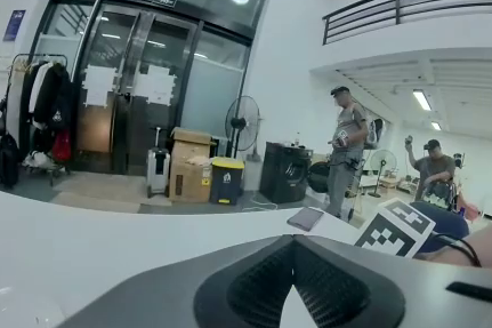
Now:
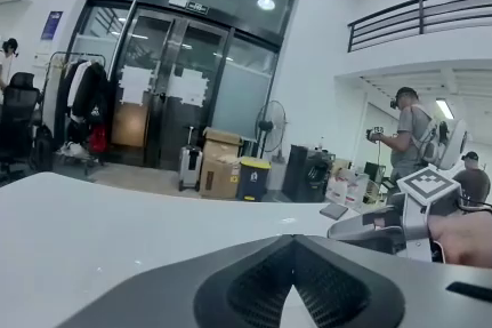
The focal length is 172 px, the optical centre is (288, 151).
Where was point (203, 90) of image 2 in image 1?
[171, 88]
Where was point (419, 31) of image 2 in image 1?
[395, 21]
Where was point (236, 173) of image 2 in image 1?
[208, 175]
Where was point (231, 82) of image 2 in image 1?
[199, 78]
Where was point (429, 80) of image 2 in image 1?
[406, 72]
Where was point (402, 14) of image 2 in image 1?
[378, 5]
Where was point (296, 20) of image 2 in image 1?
[268, 12]
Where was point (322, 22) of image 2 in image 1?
[296, 14]
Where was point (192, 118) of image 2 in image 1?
[159, 118]
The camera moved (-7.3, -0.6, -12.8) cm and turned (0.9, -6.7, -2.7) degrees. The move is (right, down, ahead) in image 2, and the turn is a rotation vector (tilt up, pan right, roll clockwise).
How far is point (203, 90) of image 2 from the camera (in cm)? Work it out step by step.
In image 1: (171, 88)
Lens distortion: too large to triangulate
Depth by eye ≈ 253.3 cm
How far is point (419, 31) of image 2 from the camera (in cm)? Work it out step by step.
In image 1: (395, 21)
Lens distortion: too large to triangulate
Depth by eye ≈ 196.3 cm
